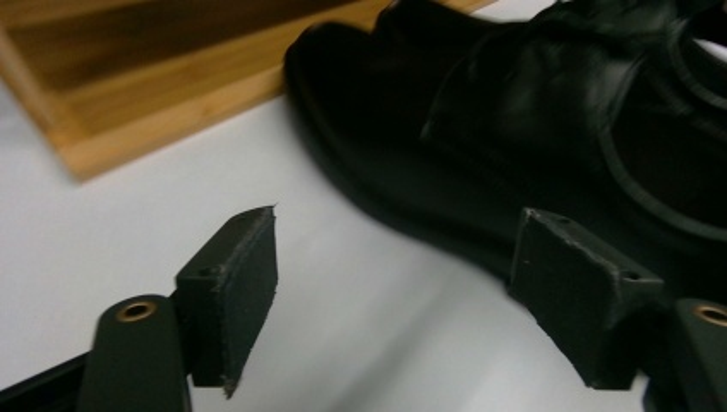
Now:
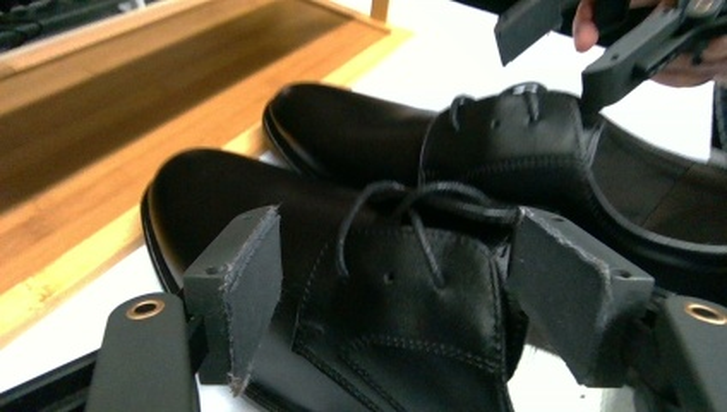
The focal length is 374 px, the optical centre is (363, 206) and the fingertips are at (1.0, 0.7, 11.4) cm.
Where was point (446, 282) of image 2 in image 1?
[561, 69]
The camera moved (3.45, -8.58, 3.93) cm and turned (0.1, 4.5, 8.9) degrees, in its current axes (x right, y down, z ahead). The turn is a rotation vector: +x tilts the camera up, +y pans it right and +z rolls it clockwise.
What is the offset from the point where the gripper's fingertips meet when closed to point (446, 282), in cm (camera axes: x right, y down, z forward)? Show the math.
Match in image 1: (561, 69)
Lens distortion: small
Corrected for the turn = (561, 69) rotated by (-0.1, -4.5, -8.9) degrees = (503, 49)
Disparity in y = 49 - 282 = -233 px
Pixels from centre = 49 - 206 = -157 px
Depth = (focal length * move down - pixels from centre * move ahead) / disparity = (374 * (-8.58) - (-157) * 3.93) / (-233) = (-3208.92 - (-617.01)) / (-233) = -2591.91 / (-233) = 11.1 cm
Right of the camera = (x - centre x) * depth / focal length = (446 - 363) * 11.1 / 374 = 2.5 cm
Down from the camera = (y - centre y) * depth / focal length = (282 - 206) * 11.1 / 374 = 2.3 cm
From the fingertips = (right, down, depth) - fingertips = (2.5, 2.3, 11.1) - (1.0, 0.7, 11.4) = (1.5, 1.6, -0.3) cm
Between the fingers? maybe
